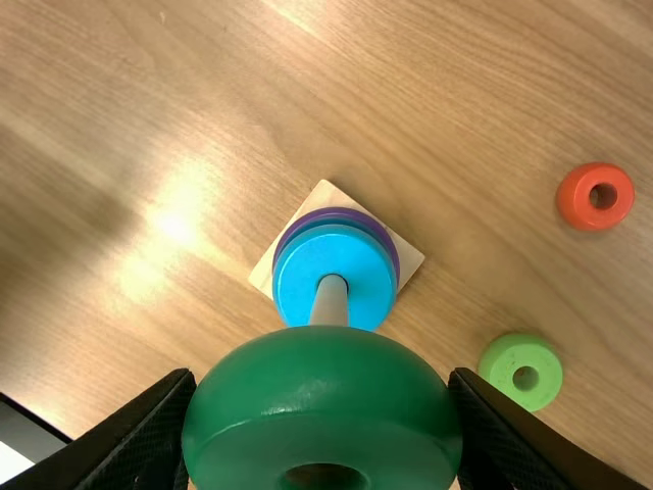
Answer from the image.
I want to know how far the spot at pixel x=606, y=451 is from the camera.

About 0.282 m.

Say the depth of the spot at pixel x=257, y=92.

About 0.265 m.

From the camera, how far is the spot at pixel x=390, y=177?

About 0.268 m.

